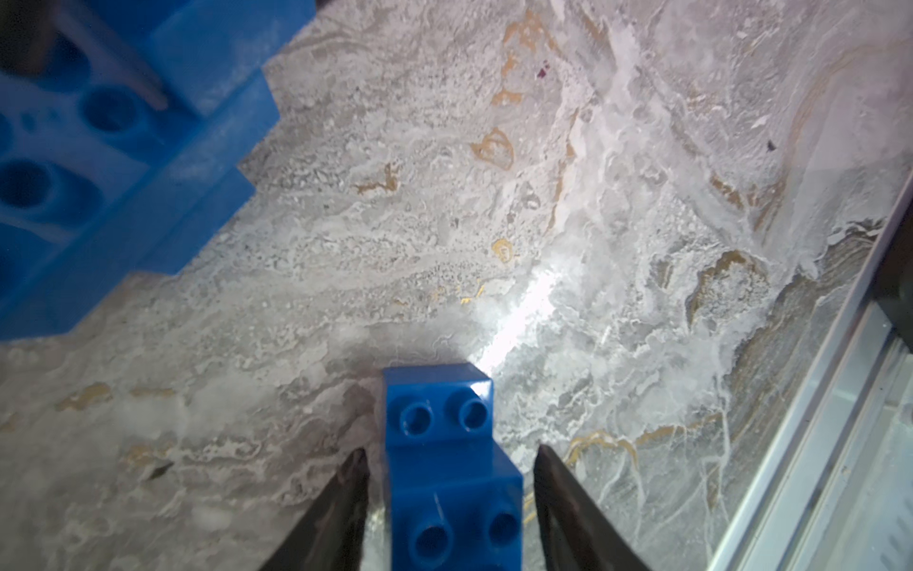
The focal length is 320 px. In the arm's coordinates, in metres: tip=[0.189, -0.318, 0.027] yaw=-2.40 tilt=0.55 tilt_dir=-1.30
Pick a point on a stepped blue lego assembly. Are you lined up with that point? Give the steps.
Stepped blue lego assembly: pixel (454, 477)
Going straight down, the gripper lands at: (453, 461)
Offset right in the picture ≈ -0.006 m
Offset up in the picture ≈ 0.007 m (measured parallel to the ground, though from here the point appears below the landing spot)
Picture right, in the arm's axes = (cos(yaw), sin(yaw)) = (cos(-2.40), sin(-2.40)) = (-0.737, -0.675)
Picture up, in the arm's axes = (-sin(yaw), cos(yaw)) = (0.675, -0.737)
Move = offset right * picture right + offset up * picture up = -0.006 * (-0.737, -0.675) + 0.007 * (0.675, -0.737) = (0.009, -0.001) m
Target = tip + move = (0.189, -0.318) + (0.009, -0.001) = (0.198, -0.319) m
Length of the move = sqrt(0.009^2 + (-0.001)^2) = 0.009 m
Lined up (within 0.02 m)? 0.009 < 0.02, so yes
